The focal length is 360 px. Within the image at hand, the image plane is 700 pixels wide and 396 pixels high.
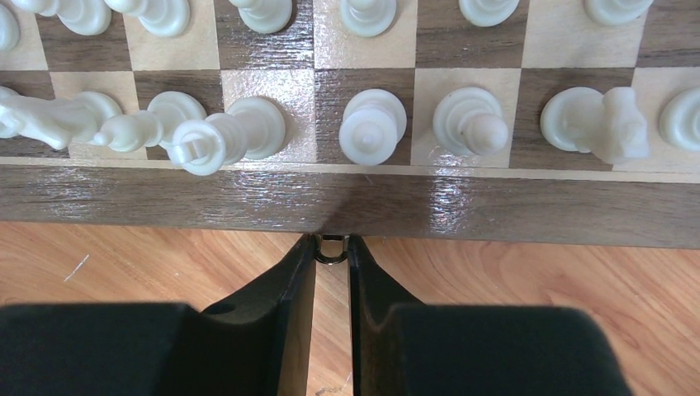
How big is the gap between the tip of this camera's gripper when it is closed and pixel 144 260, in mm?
92

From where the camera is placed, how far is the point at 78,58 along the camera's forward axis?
11.6 centimetres

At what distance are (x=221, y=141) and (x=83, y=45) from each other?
75 millimetres

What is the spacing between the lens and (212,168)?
0.084 meters

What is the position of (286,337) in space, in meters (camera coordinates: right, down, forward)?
(-0.012, 0.028, 0.070)

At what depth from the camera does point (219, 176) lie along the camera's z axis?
0.123 metres

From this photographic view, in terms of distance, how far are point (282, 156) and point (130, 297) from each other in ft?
0.397

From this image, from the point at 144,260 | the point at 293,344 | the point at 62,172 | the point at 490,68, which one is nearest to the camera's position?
the point at 293,344

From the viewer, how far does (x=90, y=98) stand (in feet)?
0.375

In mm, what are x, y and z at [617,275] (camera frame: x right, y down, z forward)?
(110, 32, 142)

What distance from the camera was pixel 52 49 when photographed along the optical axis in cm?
11.6

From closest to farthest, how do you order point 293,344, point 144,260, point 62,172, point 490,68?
point 293,344 < point 490,68 < point 62,172 < point 144,260

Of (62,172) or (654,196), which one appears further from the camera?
(62,172)

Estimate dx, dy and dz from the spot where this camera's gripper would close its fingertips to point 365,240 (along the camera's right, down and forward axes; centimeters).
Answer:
(1.4, -0.1, 0.1)

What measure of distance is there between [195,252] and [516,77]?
0.146 meters

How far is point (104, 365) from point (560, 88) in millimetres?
118

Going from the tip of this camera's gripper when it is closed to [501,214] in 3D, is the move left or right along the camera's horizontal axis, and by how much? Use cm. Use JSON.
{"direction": "right", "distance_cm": 5.6}

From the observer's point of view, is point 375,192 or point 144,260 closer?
point 375,192

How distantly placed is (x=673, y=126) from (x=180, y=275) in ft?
0.628

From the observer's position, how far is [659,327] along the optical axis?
14.6 cm

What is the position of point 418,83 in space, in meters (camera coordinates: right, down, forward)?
(0.021, -0.033, 0.105)

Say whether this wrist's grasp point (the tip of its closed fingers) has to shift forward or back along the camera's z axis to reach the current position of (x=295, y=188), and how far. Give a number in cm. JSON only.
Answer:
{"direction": "back", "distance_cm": 2.8}

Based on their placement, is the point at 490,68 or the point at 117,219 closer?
the point at 490,68

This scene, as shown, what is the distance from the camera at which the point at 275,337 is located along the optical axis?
0.061m

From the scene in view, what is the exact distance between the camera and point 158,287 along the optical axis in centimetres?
17.0

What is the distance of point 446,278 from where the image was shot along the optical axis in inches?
5.96

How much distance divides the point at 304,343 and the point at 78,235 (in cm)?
13.5
